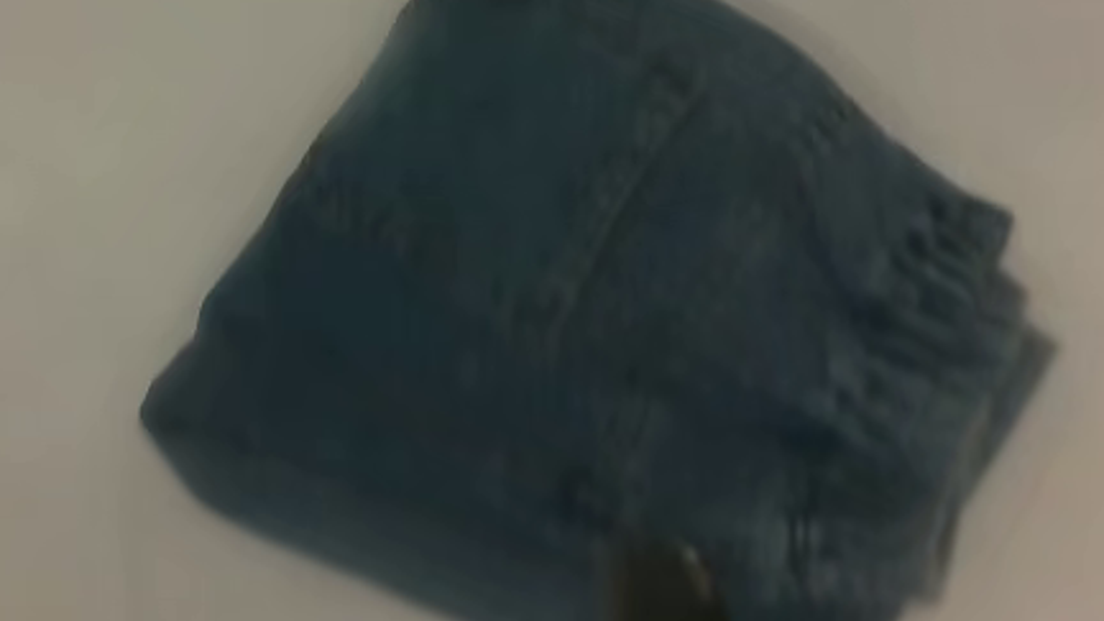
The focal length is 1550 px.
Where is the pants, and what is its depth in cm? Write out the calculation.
Location: (581, 338)
Edge pixels: (303, 158), (951, 538)
Size in pixels = √((951 − 303)² + (538 − 158)²) = 751 px
Actual size ≈ 26.8 cm
Depth = focal length × actual size ÷ size in pixels = 1550 × 26.8 ÷ 751 = 55.3 cm
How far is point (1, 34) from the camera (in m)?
0.626
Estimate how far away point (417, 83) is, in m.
0.595
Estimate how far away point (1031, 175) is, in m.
0.576
